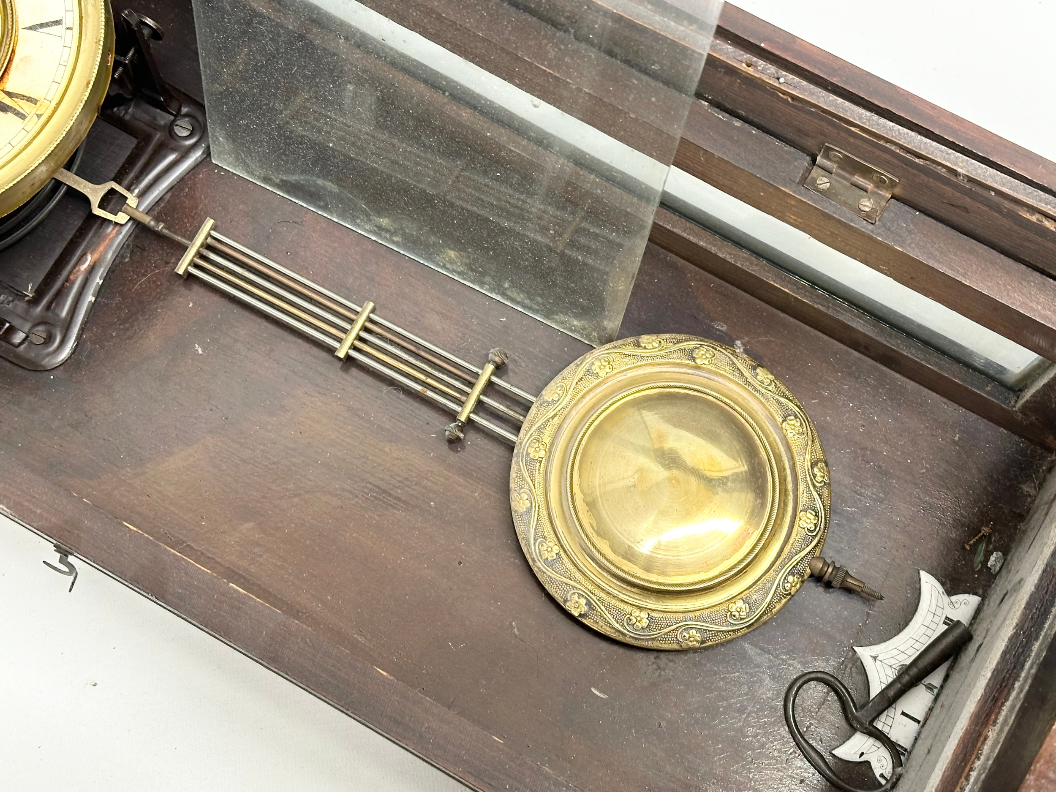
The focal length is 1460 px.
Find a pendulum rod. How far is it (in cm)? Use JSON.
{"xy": [340, 323], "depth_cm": 56.8}
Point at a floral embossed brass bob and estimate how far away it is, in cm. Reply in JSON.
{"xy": [668, 490], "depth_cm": 53.7}
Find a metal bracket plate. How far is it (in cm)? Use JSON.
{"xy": [851, 183], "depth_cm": 50.2}
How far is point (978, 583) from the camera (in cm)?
53.7
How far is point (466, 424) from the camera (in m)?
0.559
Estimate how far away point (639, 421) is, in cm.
54.6
